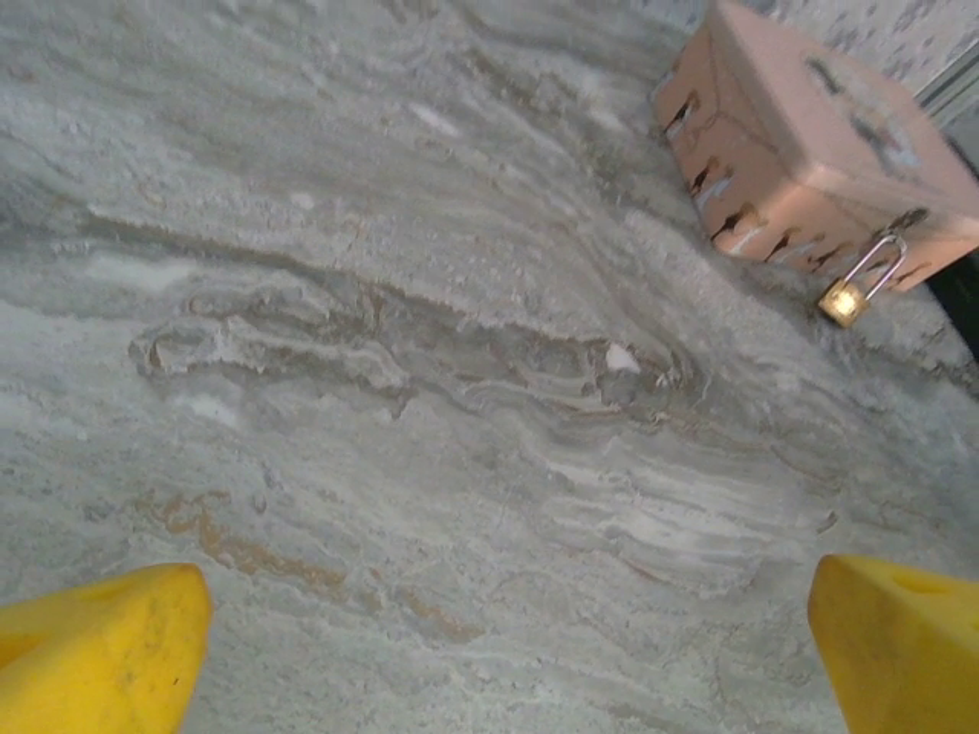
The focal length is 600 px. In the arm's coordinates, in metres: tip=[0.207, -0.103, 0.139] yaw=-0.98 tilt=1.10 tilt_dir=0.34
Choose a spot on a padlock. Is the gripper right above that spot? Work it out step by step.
Padlock: at (845, 302)
Where the gripper would land: (328, 681)
Gap right in the image ~ 0.324 m
Gap up in the image ~ 0.256 m
Image right, in the arm's axes = (cos(yaw), sin(yaw)) = (cos(-0.98), sin(-0.98)) = (0.557, -0.830)
Image up, in the arm's axes = (-sin(yaw), cos(yaw)) = (0.830, 0.557)
Move = gap right * image right + gap up * image up = 0.324 * (0.557, -0.830) + 0.256 * (0.830, 0.557) = (0.393, -0.126) m
Target = tip + move = (0.207, -0.103) + (0.393, -0.126) = (0.600, -0.229) m
Distance to move = sqrt(0.393**2 + (-0.126)**2) = 0.413 m
Lined up (within 0.02 m)? 0.413 >= 0.02, so no
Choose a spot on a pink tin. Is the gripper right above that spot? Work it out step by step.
Pink tin: at (803, 152)
Where the gripper would land: (328, 681)
Gap right in the image ~ 0.222 m
Gap up in the image ~ 0.288 m
Image right, in the arm's axes = (cos(yaw), sin(yaw)) = (cos(-0.98), sin(-0.98)) = (0.557, -0.830)
Image up, in the arm's axes = (-sin(yaw), cos(yaw)) = (0.830, 0.557)
Move = gap right * image right + gap up * image up = 0.222 * (0.557, -0.830) + 0.288 * (0.830, 0.557) = (0.363, -0.024) m
Target = tip + move = (0.207, -0.103) + (0.363, -0.024) = (0.570, -0.127) m
Distance to move = sqrt(0.363**2 + (-0.024)**2) = 0.364 m
Lined up (within 0.02 m)? 0.364 >= 0.02, so no
